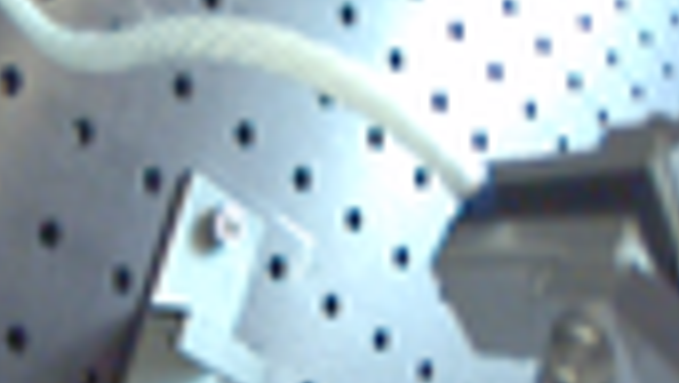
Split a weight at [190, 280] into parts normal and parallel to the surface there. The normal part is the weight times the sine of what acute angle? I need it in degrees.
89 degrees
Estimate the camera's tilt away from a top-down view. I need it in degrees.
38 degrees
